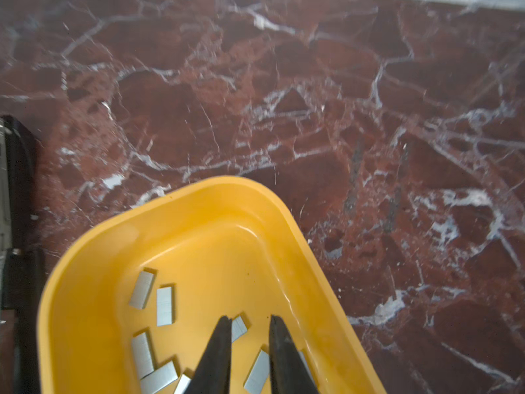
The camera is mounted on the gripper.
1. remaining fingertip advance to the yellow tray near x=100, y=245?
Approx. 2.5 inches
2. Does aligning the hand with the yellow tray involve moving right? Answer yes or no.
No
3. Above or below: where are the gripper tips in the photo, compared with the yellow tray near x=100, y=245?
Below
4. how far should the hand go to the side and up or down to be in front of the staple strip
0.2 inches left, 3.2 inches down
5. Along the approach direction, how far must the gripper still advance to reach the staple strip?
Approx. 2.2 inches
